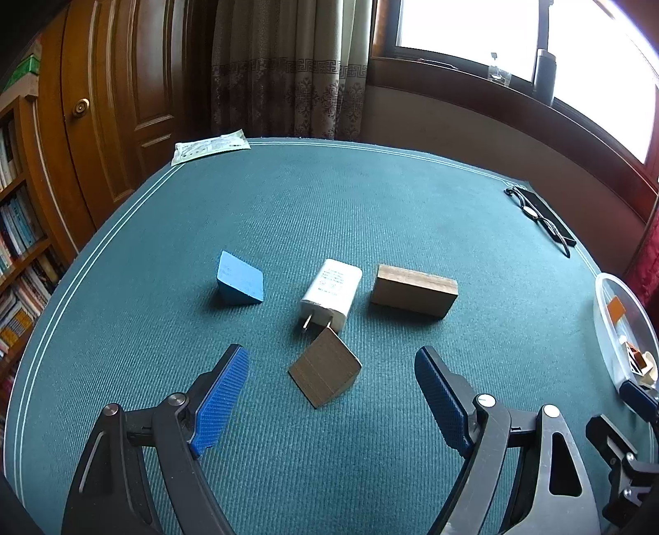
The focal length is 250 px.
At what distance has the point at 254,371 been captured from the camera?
0.459 ft

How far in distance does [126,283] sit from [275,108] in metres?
0.842

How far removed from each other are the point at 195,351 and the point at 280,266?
0.310 feet

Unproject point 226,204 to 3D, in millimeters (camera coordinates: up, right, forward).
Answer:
(84, -116, 260)

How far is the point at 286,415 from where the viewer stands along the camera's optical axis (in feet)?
0.406

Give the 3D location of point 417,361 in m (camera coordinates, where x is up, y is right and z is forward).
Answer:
(-0.039, 0.041, 0.110)

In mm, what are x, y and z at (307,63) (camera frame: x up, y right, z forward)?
(692, -71, 590)

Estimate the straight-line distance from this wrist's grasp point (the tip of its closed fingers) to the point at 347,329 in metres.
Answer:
0.038

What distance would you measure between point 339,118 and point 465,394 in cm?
88.3

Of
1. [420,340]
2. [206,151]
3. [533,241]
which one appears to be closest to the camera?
[420,340]

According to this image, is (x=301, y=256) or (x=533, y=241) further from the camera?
(x=533, y=241)

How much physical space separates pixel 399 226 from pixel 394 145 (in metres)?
0.655

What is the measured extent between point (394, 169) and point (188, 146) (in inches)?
15.13

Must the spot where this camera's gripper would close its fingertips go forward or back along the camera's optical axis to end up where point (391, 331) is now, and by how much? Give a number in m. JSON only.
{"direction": "forward", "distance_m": 0.036}

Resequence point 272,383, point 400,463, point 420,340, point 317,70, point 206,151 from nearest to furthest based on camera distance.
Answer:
point 400,463 → point 272,383 → point 420,340 → point 206,151 → point 317,70

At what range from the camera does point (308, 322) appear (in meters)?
0.161

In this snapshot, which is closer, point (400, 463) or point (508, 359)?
point (400, 463)

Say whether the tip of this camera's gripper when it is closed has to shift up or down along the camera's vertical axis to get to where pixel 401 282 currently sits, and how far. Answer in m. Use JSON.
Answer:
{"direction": "up", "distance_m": 0.032}

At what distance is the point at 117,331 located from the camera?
5.56 inches

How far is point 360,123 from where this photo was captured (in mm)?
771

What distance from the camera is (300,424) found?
121mm

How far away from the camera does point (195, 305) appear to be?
167mm

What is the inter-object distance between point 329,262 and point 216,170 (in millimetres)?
265

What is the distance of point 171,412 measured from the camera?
6.2 centimetres

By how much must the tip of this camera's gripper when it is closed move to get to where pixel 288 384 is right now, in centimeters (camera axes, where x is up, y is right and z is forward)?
(-2.7, -2.4, 0.6)

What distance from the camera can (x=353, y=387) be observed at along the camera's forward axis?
0.138m
